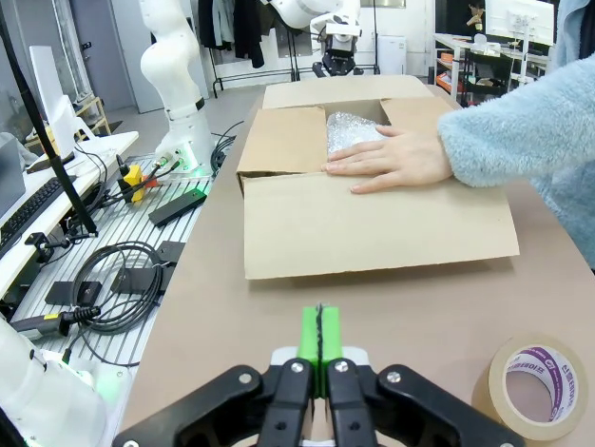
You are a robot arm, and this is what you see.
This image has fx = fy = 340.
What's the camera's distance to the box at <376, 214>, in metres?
Approximately 0.38 metres
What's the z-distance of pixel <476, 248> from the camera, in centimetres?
Approximately 36 centimetres
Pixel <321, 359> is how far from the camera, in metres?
Approximately 0.12 metres
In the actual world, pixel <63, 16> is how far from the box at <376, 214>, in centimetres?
Approximately 398 centimetres
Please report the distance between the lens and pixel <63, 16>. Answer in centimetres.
Approximately 248 centimetres
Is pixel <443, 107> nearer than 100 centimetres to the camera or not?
Yes
